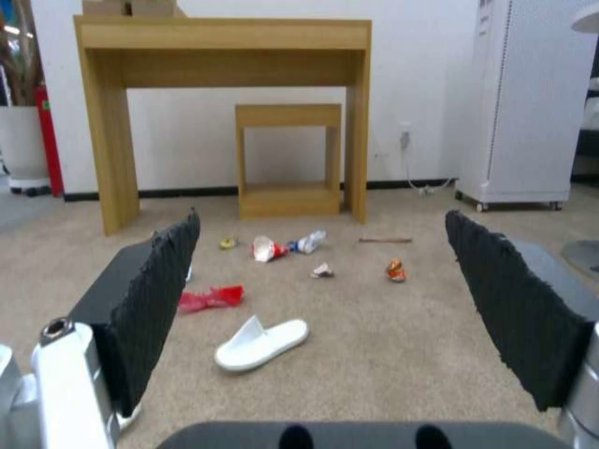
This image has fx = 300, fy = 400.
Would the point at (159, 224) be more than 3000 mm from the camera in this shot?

Nope

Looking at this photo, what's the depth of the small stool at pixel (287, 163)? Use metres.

2.150 m

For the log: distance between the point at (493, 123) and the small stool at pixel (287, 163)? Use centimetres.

128.5 cm

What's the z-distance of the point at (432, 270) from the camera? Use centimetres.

119.4 cm

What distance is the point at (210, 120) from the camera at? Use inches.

81.2 in

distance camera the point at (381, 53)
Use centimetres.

210.2 cm

